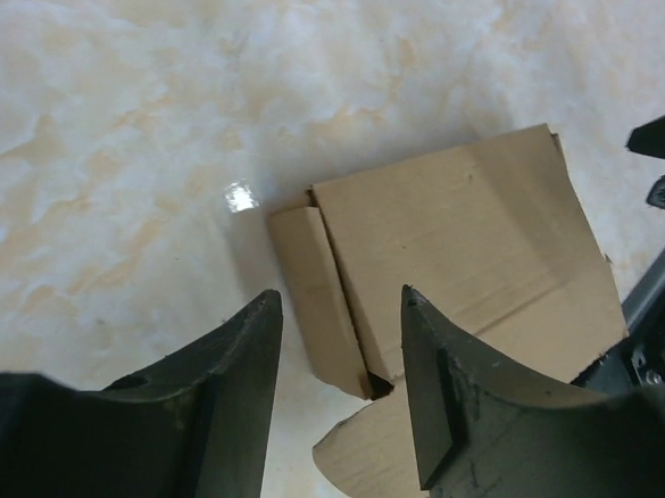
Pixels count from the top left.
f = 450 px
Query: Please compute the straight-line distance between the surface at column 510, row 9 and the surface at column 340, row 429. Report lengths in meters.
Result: 0.334 meters
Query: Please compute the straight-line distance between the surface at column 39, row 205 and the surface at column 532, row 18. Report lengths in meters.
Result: 0.371 meters
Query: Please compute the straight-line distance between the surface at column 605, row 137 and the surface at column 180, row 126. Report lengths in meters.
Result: 0.375 meters
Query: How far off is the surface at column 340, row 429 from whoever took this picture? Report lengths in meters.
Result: 0.175 meters
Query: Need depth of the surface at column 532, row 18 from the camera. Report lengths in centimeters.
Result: 35.3 centimeters
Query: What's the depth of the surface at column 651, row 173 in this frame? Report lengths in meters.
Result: 0.440 meters
